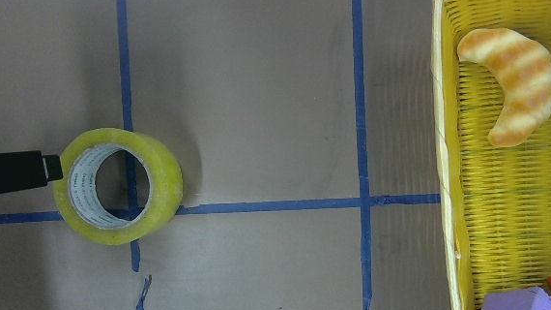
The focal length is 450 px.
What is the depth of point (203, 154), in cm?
47.0
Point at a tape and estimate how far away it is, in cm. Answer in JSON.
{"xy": [77, 201], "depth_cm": 43.4}
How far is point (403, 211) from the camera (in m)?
0.466
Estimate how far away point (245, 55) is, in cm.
46.2
